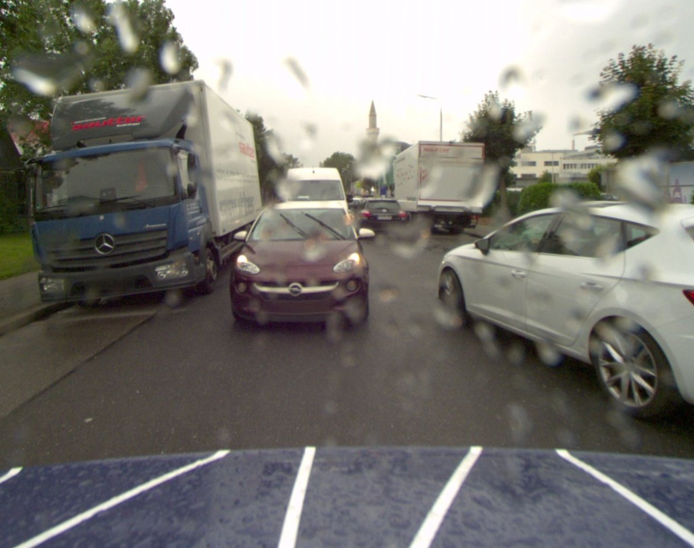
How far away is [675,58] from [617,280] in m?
16.4

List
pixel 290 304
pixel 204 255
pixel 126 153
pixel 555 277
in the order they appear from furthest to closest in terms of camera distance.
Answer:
pixel 204 255, pixel 126 153, pixel 290 304, pixel 555 277

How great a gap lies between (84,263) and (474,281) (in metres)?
5.01

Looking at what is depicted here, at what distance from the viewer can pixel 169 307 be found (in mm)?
7733

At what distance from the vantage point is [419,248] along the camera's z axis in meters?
15.8

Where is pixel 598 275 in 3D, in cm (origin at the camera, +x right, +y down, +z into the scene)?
(183, -1, 382)

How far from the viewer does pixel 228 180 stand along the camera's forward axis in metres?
9.49

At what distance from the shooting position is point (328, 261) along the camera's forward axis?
235 inches

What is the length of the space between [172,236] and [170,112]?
6.80 feet

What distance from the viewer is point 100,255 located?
653 centimetres

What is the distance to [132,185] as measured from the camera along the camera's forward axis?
784 cm

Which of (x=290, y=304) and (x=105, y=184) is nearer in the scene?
(x=290, y=304)

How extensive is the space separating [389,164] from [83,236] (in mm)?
50073

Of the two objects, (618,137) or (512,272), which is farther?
(618,137)

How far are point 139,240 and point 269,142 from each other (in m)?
44.8

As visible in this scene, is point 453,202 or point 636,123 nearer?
point 636,123

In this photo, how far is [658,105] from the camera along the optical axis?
16.0 m

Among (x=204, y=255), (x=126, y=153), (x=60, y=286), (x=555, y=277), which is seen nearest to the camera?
(x=555, y=277)

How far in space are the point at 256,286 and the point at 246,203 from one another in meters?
6.31

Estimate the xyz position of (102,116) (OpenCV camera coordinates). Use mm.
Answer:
(-3828, -2431, 7101)

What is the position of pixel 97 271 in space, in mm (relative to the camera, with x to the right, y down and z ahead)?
(-3457, -34, 6571)

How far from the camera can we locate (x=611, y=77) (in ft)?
54.5

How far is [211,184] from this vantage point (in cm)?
815
